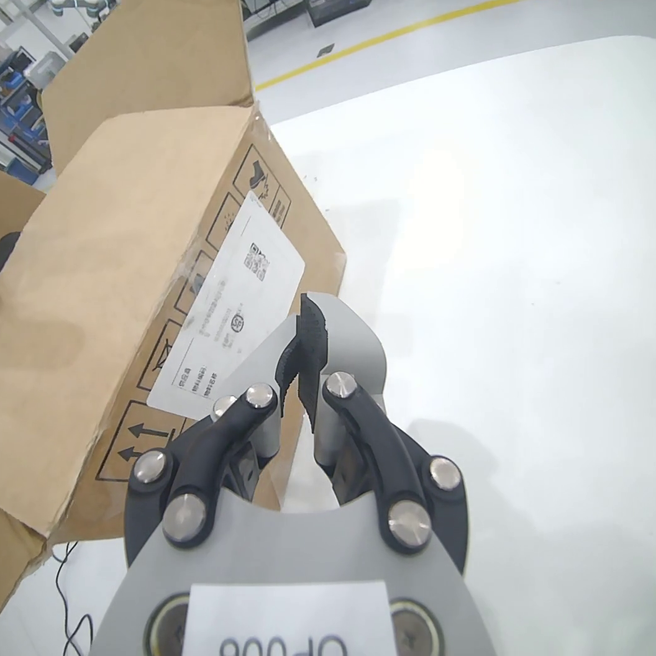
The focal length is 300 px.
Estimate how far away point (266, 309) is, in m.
0.19
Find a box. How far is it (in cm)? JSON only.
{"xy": [51, 372], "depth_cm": 13.2}
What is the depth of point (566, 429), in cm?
16.2
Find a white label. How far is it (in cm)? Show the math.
Position in the image: (247, 292)
Opposite edges: (187, 416), (280, 228)
Apparent size = sqrt((280 - 187)^2 + (416 - 228)^2) = 210 px
True size: about 12.3 cm
Distance from the camera = focal length * true size / apparent size = 300 * 12.3 / 210 = 17.6 cm
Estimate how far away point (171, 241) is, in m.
0.14
